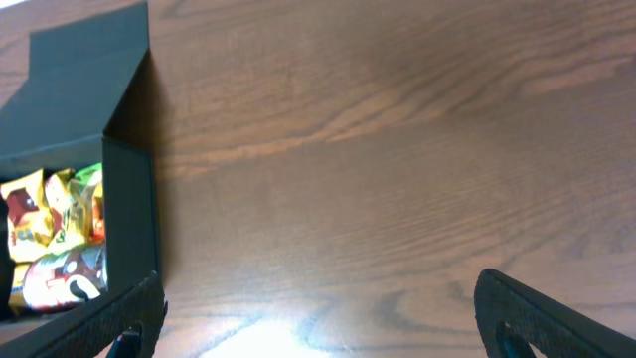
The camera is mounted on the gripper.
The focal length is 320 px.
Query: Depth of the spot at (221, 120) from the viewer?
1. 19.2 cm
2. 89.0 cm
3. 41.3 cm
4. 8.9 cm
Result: 3
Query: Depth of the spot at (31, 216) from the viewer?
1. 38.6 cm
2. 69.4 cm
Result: 1
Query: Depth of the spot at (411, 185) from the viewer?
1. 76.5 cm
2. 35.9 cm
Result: 2
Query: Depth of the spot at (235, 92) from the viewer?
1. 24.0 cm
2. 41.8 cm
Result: 2
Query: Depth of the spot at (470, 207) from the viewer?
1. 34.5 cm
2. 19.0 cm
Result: 1
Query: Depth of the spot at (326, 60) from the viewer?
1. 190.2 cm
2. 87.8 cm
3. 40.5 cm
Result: 3
